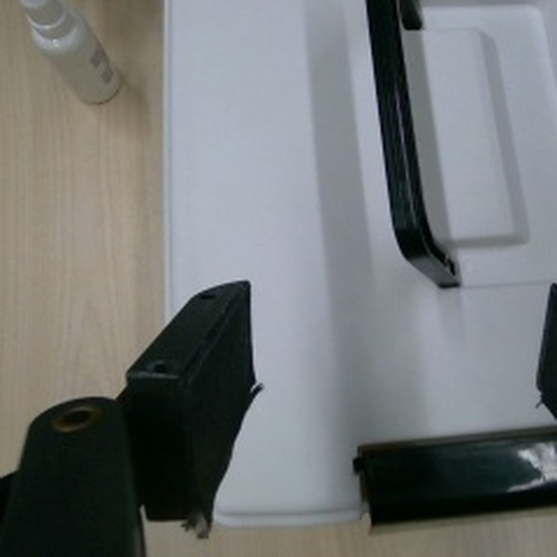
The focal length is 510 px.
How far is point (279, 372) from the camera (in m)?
0.149
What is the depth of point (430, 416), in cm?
14.8
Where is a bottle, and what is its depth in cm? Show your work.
Location: (66, 40)
Endpoints: (51, 59), (91, 32)
Apparent size = √((91 − 51)² + (59 − 32)²) = 48 px
Physical size ≈ 2.7 cm
Depth = focal length × physical size / apparent size = 510 × 2.7 / 48 = 28.7 cm
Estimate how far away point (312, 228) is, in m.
0.160
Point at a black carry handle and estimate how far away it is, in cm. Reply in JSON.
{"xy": [425, 251], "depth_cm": 12.5}
